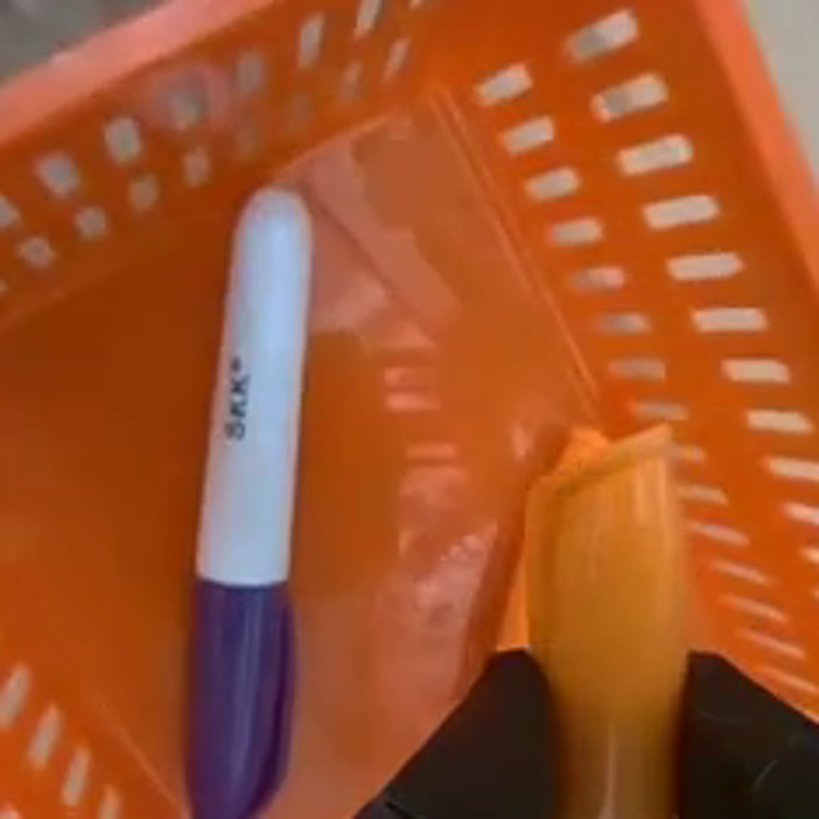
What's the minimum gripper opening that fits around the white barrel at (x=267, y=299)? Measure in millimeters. 11 mm
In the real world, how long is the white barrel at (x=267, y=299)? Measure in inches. That's around 2.0 in.
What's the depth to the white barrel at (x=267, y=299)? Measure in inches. I'd say 5.8 in.
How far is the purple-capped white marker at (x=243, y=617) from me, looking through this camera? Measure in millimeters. The purple-capped white marker at (x=243, y=617) sits about 152 mm away.
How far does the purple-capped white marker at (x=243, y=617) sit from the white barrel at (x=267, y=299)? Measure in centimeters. I get 4.2 cm.
